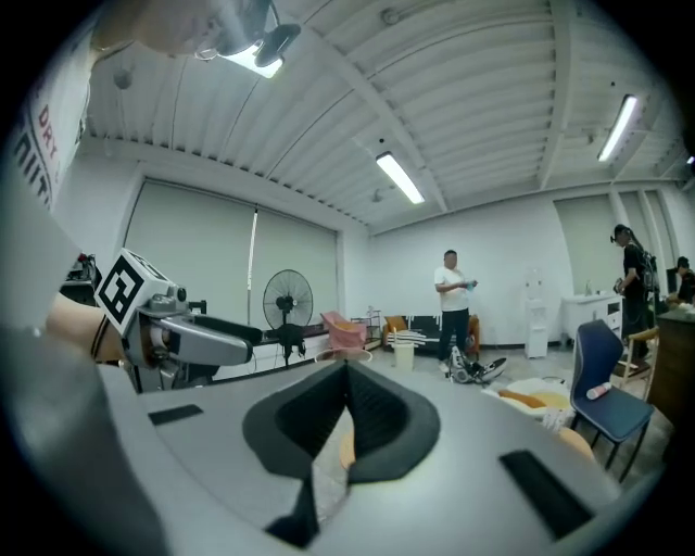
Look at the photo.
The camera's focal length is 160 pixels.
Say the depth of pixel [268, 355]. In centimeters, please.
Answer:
207.6 cm
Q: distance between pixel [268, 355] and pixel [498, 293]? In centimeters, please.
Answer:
396.6 cm
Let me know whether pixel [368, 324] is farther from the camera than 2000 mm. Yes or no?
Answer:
Yes
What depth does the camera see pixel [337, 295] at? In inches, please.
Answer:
137.6 in
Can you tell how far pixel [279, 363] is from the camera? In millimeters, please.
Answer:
2165 mm
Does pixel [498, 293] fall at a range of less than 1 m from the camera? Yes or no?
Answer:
No
